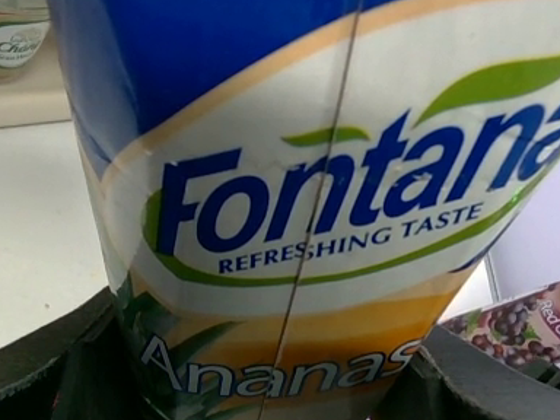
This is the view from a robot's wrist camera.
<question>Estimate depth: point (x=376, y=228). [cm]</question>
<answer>6.5 cm</answer>
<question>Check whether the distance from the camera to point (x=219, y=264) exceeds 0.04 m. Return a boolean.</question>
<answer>true</answer>
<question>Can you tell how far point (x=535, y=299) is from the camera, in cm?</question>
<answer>58.4 cm</answer>
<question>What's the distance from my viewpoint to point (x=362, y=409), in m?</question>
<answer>0.106 m</answer>
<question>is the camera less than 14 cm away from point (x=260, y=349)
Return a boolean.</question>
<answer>true</answer>
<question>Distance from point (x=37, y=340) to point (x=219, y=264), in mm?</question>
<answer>45 mm</answer>
